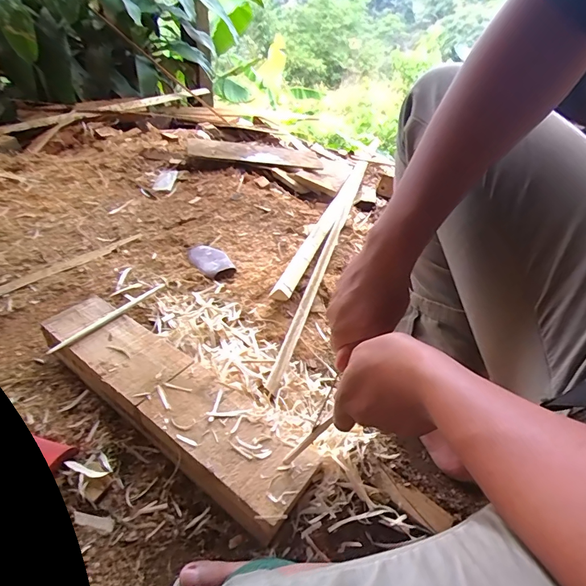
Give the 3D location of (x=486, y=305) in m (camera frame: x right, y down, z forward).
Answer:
(0.190, 0.012, 0.396)

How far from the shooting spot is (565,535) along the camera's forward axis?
14.3cm

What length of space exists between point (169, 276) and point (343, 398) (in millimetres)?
477

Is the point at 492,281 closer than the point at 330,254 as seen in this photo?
Yes

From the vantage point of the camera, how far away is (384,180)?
119.9cm

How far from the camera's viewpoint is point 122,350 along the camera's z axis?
0.53m

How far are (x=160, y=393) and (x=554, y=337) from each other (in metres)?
0.42

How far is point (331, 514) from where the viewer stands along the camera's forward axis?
17.28 inches

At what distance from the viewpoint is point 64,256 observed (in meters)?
0.75

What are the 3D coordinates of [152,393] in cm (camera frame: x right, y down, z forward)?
(-16.9, 12.1, 48.7)

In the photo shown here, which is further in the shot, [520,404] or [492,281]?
[492,281]

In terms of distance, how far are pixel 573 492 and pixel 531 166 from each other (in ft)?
1.08

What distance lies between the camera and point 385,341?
320 millimetres

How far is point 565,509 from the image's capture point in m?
0.15

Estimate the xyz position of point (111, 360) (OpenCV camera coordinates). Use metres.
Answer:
(-0.231, 0.086, 0.514)

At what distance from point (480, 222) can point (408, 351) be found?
0.604 feet

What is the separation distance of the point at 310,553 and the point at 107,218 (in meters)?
0.75

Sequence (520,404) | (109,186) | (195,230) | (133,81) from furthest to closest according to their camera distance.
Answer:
(133,81) → (109,186) → (195,230) → (520,404)

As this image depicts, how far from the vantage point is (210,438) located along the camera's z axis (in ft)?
1.50

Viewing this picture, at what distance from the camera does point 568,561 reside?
0.14 m

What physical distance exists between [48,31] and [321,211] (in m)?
0.98

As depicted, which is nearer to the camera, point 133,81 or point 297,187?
point 297,187

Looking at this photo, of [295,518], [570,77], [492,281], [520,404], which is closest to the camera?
[520,404]
